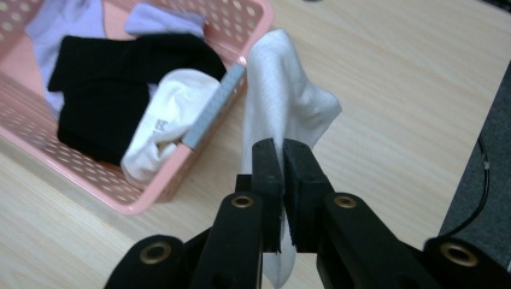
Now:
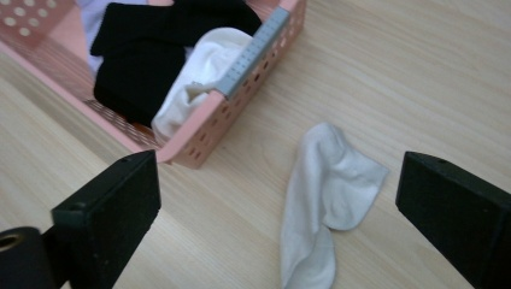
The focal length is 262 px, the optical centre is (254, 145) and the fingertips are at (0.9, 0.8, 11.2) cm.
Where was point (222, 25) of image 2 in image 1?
[184, 66]
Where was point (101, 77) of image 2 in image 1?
[65, 119]
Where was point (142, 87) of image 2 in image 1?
[108, 128]
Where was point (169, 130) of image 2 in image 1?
[140, 175]
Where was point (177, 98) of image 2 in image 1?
[146, 149]
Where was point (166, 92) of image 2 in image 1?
[133, 131]
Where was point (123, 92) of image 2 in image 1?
[89, 133]
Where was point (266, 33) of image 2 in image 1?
[229, 82]
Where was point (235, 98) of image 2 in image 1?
[201, 144]
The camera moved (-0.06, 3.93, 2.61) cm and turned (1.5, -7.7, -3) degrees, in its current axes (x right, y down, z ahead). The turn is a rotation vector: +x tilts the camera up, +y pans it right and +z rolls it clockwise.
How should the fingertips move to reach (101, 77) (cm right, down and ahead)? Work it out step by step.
In image 1: (65, 119)
Lens distortion: small
With the camera's turn undone = (65, 119) rotated by (-1.5, 7.7, 3) degrees = (116, 120)
Disparity in y = 120 - 77 = 43 px
Pixels from centre = 120 - 145 = -25 px
Depth = (focal length × move down - pixels from centre × move ahead) / disparity = (262 × 3.93 - (-25) × 2.61) / 43 = (1029.66 - (-65.25)) / 43 = 1094.91 / 43 = 25.5 cm
Right of the camera = (x - centre x) × depth / focal length = (101 - 254) × 25.5 / 262 = -14.9 cm
Down from the camera = (y - centre y) × depth / focal length = (77 - 145) × 25.5 / 262 = -6.6 cm
From the fingertips = (right, down, depth) - fingertips = (-14.9, -6.6, 25.5) - (0.9, 0.8, 11.2) = (-15.8, -7.4, 14.3) cm
Between the fingers? no
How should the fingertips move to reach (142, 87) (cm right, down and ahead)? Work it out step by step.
In image 1: (108, 128)
Lens distortion: small
With the camera's turn undone = (108, 128) rotated by (-1.5, 7.7, 3) degrees = (152, 129)
Disparity in y = 129 - 87 = 42 px
Pixels from centre = 129 - 145 = -16 px
Depth = (focal length × move down - pixels from centre × move ahead) / disparity = (262 × 3.93 - (-16) × 2.61) / 42 = (1029.66 - (-41.76)) / 42 = 1071.42 / 42 = 25.5 cm
Right of the camera = (x - centre x) × depth / focal length = (142 - 254) × 25.5 / 262 = -10.9 cm
Down from the camera = (y - centre y) × depth / focal length = (87 - 145) × 25.5 / 262 = -5.6 cm
From the fingertips = (right, down, depth) - fingertips = (-10.9, -5.6, 25.5) - (0.9, 0.8, 11.2) = (-11.8, -6.4, 14.3) cm
Between the fingers? no
